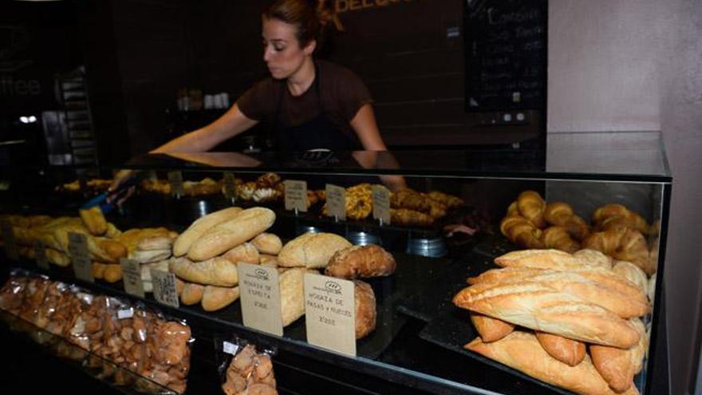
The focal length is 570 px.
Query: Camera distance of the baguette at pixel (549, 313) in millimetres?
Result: 802 millimetres
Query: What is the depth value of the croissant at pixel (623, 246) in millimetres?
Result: 1029 millimetres
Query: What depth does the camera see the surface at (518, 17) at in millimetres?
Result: 2939 millimetres
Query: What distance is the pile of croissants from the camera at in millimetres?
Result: 1175 millimetres
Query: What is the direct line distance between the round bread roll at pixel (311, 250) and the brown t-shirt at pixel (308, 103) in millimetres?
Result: 1194 millimetres
